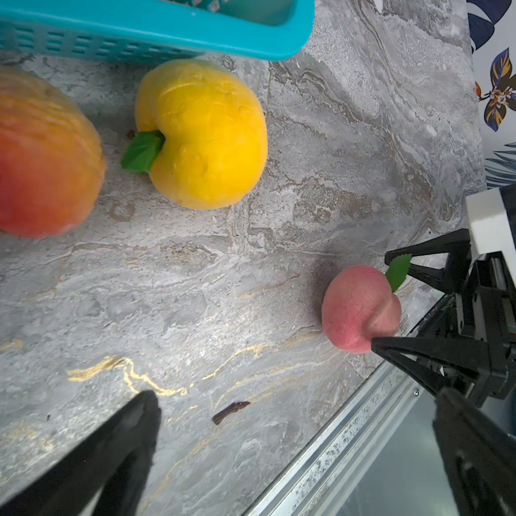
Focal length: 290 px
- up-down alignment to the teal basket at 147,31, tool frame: Up 105 millimetres
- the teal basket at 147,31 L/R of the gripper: Left
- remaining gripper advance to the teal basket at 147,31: 58 millimetres
